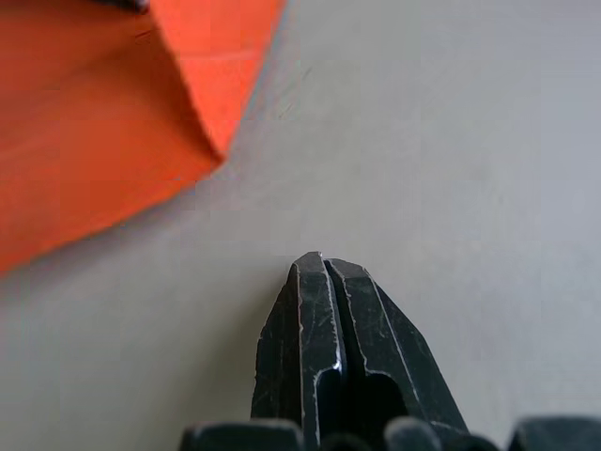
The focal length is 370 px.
From the lens, the surface at (531, 216) is about 12 centimetres away.
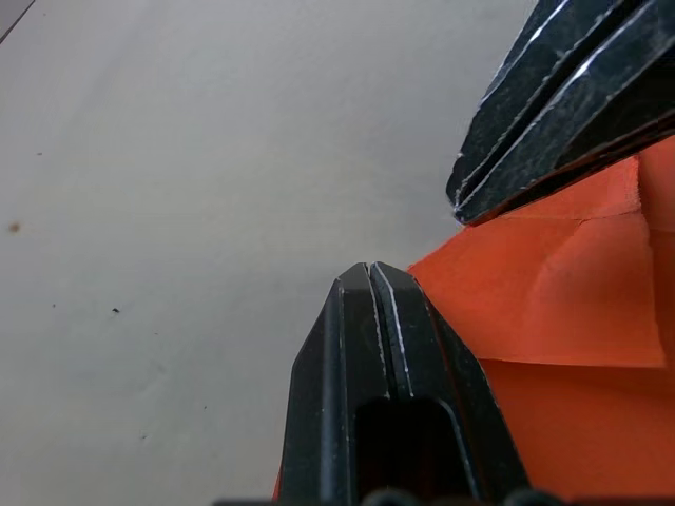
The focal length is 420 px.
From the lens, the surface at (525, 42) is about 7 centimetres away.
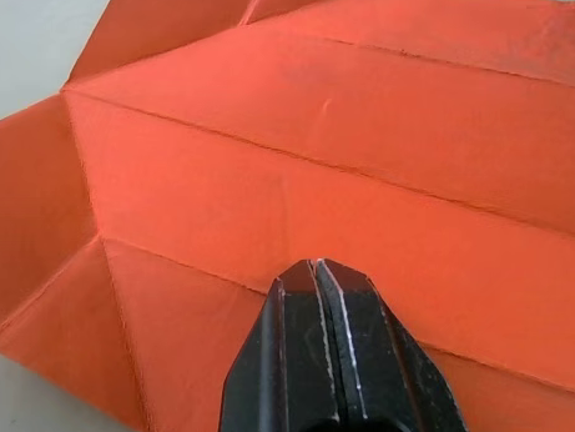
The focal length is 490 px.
From the lens, the surface at (248, 205) is about 11 centimetres away.
